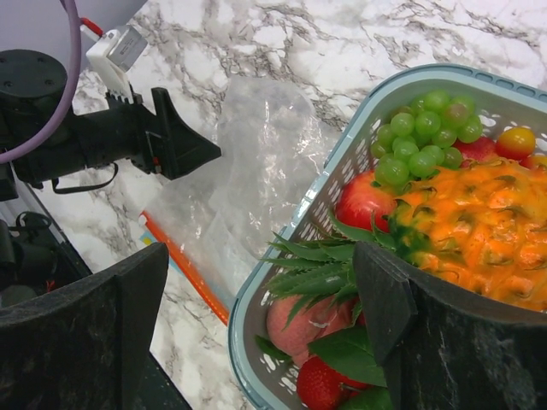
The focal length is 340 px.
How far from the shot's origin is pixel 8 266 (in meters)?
0.421

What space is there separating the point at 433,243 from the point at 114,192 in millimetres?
484

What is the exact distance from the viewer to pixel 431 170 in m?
0.238

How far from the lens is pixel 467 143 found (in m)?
0.262

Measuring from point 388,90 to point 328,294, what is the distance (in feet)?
0.545

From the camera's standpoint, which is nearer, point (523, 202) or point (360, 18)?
point (523, 202)

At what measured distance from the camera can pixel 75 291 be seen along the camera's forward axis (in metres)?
0.090

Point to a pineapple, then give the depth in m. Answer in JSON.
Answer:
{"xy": [487, 222], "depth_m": 0.174}

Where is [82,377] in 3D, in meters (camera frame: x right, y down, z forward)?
(-0.047, 0.042, 0.081)

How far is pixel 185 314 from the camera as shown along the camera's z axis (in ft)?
1.470

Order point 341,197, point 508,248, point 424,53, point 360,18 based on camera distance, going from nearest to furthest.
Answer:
point 508,248
point 341,197
point 424,53
point 360,18

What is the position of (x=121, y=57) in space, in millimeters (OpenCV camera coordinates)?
(-149, -145, 323)

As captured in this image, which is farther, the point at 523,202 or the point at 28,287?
the point at 28,287

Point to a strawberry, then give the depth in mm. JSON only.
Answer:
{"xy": [320, 385], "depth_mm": 225}

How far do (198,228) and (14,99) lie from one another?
263 mm

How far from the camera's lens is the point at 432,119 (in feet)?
0.829

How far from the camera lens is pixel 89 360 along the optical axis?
8.4cm

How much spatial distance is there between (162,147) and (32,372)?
0.329 m

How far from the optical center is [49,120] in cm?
27.2
